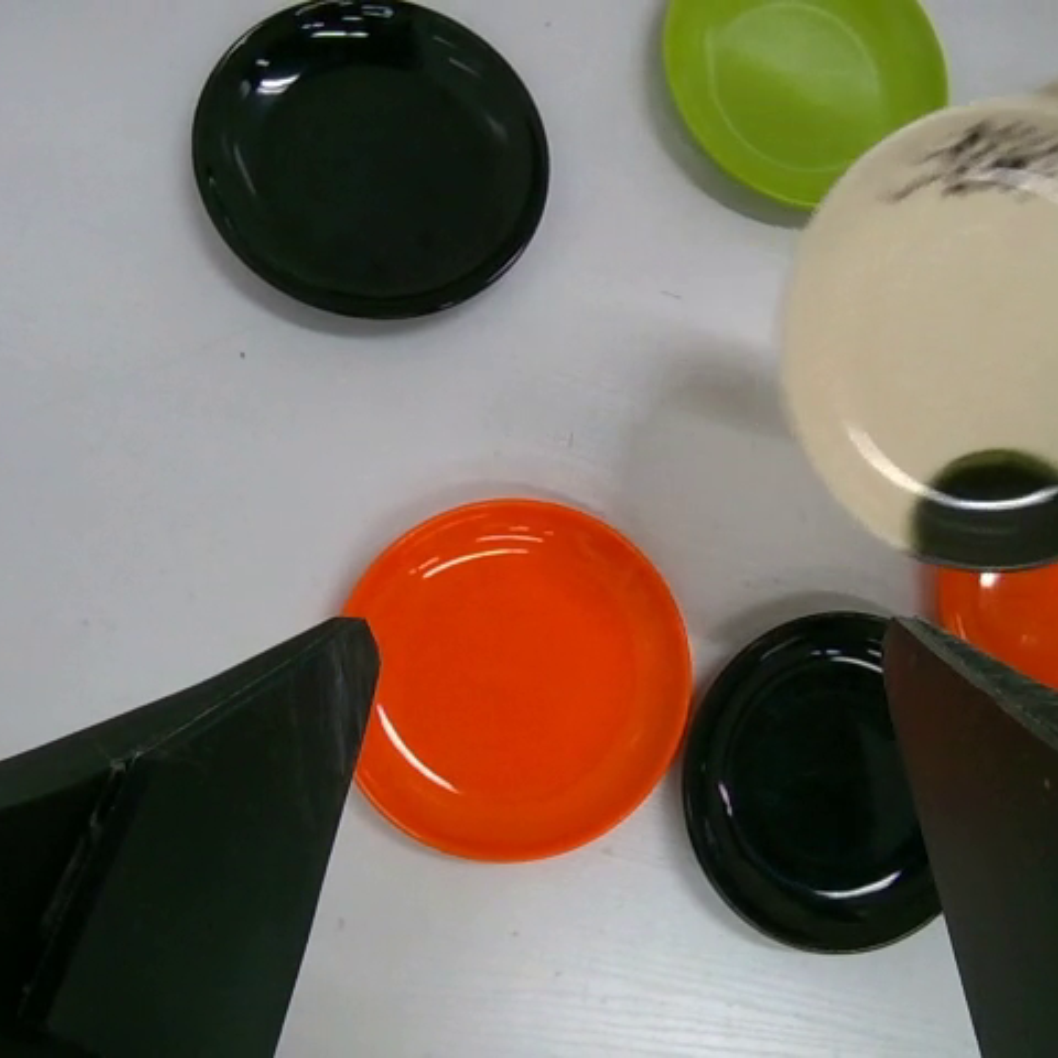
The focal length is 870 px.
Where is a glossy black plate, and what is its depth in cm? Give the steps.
Pixel: (371, 153)
Edges: (195, 159), (547, 159)
Apparent size = 547 − 195 = 352 px
Physical size ≈ 14.9 cm
Distance = focal length × physical size / apparent size = 870 × 14.9 / 352 = 36.8 cm
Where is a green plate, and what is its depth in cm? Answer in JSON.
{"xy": [787, 87], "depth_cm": 43.7}
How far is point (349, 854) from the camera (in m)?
0.355
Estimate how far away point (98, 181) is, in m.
0.367
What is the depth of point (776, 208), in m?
0.431
